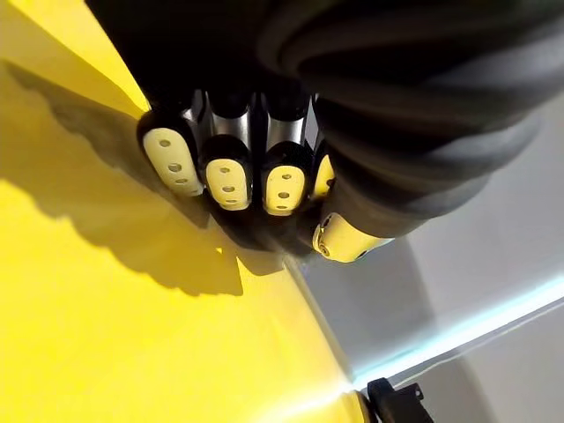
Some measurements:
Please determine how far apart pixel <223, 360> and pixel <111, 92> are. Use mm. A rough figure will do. about 115 millimetres
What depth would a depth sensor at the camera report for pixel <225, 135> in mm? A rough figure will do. about 84 millimetres
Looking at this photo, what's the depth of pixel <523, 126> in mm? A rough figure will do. about 56 millimetres
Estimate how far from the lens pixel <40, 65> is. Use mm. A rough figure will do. about 72 millimetres
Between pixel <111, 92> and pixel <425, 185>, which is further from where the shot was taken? pixel <111, 92>
